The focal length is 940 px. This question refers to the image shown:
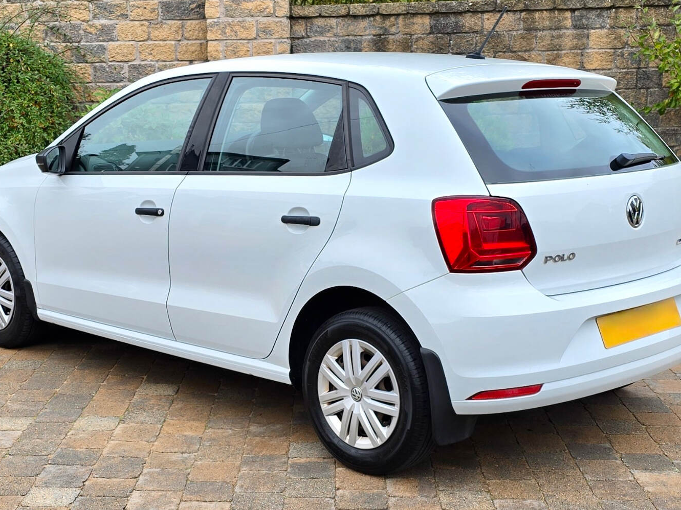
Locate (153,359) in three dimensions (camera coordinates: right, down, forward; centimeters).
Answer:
(-109, 61, 549)

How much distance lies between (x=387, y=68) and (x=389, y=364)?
1.24m

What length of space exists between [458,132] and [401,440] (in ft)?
3.97

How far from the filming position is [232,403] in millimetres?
4737

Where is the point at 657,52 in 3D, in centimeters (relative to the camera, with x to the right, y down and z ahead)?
(288, -184, 848)

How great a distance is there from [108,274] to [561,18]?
5.65m

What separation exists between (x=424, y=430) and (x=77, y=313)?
2262 millimetres

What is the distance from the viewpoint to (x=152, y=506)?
3564 mm

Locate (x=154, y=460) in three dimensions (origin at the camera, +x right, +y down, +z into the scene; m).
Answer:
(-0.79, 0.87, 4.00)

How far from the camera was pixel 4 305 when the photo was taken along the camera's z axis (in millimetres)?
5517

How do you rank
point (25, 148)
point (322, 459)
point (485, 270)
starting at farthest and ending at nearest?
point (25, 148) → point (322, 459) → point (485, 270)

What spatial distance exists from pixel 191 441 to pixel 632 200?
2.18m

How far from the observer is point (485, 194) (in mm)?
3431

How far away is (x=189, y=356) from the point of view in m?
4.48

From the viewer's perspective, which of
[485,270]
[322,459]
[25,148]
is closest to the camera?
[485,270]

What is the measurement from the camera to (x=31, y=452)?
4.05 m

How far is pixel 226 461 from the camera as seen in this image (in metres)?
4.00

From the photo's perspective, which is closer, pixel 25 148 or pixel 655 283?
pixel 655 283

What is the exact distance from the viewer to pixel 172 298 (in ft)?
14.6

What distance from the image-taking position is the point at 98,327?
488 centimetres

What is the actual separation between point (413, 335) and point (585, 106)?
4.30 feet

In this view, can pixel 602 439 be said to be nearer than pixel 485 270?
No
